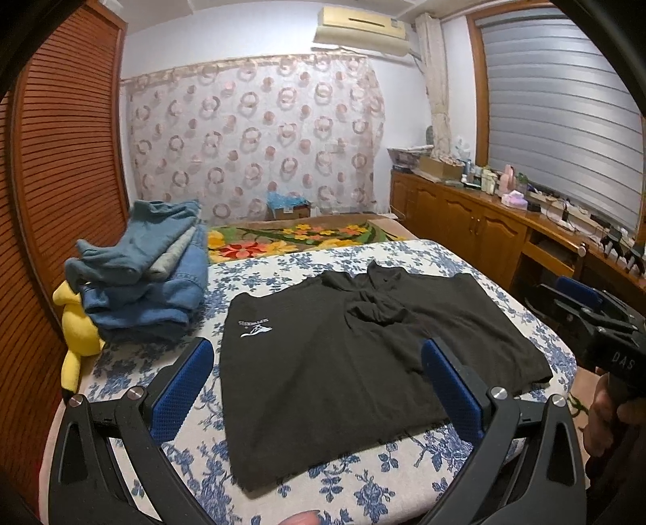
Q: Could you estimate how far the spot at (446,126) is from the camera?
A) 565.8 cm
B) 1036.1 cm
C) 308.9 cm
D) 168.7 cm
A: D
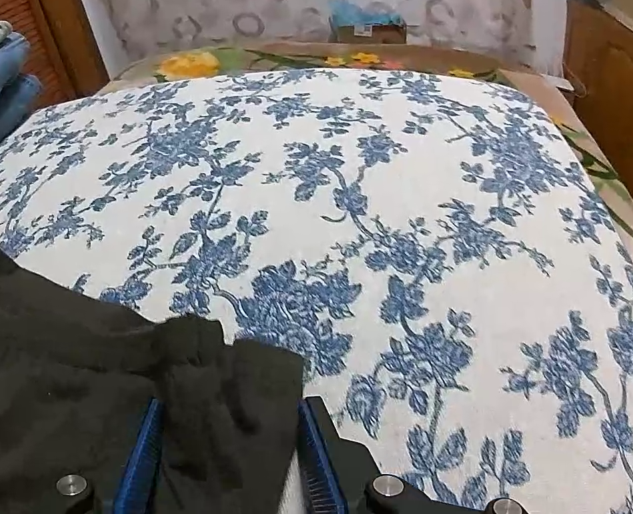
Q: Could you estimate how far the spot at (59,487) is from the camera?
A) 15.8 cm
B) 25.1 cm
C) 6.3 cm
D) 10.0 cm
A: C
